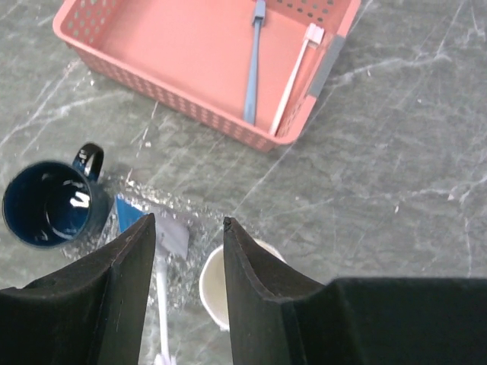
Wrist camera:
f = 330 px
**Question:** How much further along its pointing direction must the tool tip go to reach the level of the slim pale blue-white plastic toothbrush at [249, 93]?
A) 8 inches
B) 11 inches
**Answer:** B) 11 inches

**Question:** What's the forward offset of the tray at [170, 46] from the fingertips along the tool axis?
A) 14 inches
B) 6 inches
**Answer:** A) 14 inches

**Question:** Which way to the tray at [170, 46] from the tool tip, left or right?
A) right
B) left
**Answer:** B) left

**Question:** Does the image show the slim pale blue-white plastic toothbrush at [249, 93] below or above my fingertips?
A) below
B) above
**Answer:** B) above

